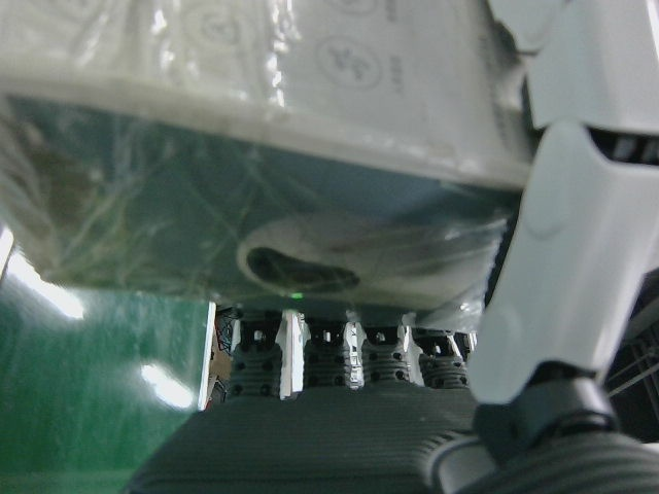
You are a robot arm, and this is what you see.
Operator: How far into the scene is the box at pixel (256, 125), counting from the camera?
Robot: Around 10.6 centimetres.
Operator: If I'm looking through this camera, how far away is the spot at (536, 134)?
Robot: Around 11.8 centimetres.
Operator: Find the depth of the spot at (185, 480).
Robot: Around 11.4 centimetres.
